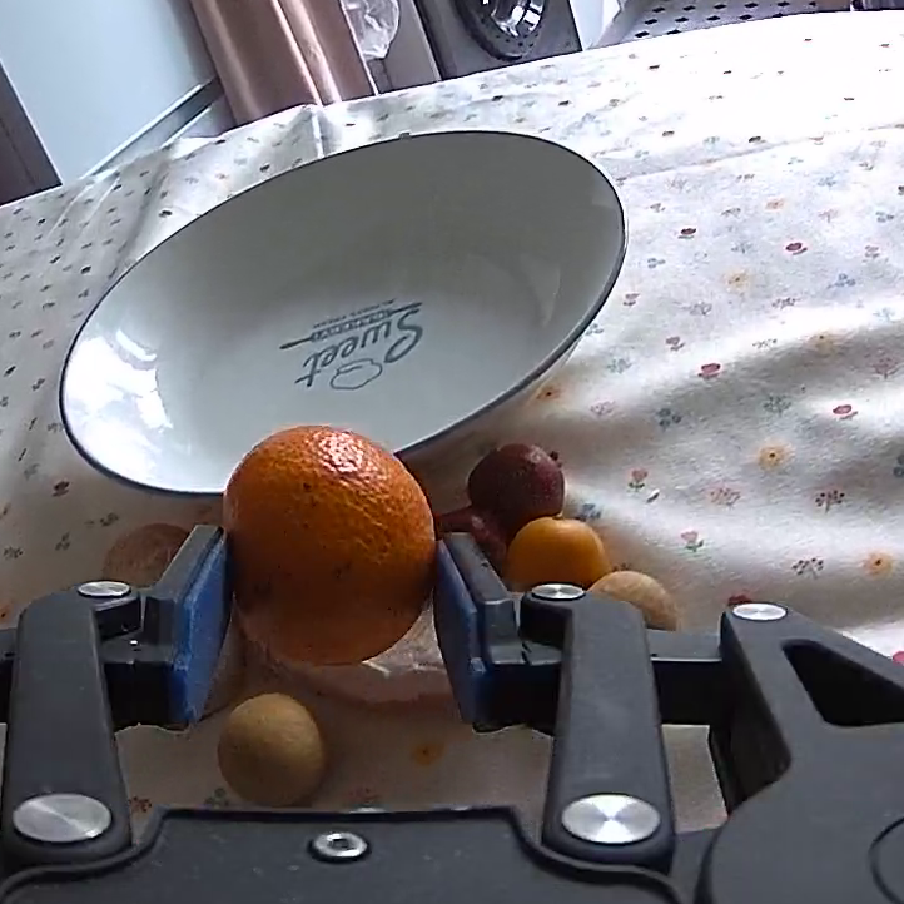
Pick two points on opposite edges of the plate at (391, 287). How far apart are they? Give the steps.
True size ≈ 20.0 cm
Opposite edges: (62, 391), (624, 230)
Size in the image = sqrt((624 - 62)^2 + (391 - 230)^2) = 585 px
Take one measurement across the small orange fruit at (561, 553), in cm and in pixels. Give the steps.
True size ≈ 2.4 cm
Opposite edges: (507, 553), (606, 553)
Size in the image = 606 - 507 = 99 px
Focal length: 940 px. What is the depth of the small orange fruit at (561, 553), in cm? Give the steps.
Depth = focal length * true size / size in the image = 940 * 2.4 / 99 = 22.8 cm
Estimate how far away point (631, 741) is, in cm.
6.7
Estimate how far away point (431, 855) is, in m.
0.054
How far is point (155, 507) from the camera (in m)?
0.310
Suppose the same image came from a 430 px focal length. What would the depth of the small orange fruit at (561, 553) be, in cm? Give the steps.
Depth = focal length * true size / size in the image = 430 * 2.4 / 99 = 10.4 cm
